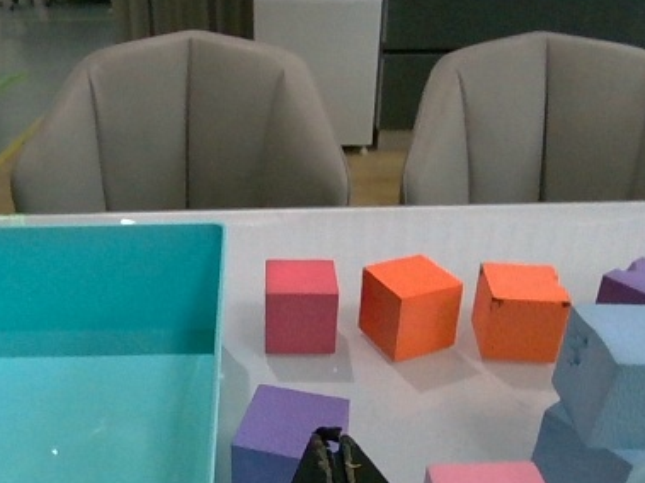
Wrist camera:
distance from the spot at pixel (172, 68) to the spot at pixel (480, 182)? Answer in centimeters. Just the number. 47.8
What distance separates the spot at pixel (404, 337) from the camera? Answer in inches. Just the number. 21.5
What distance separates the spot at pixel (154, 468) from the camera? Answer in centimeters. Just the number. 43.5
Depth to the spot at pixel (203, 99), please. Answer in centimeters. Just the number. 99.1
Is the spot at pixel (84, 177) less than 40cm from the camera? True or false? false
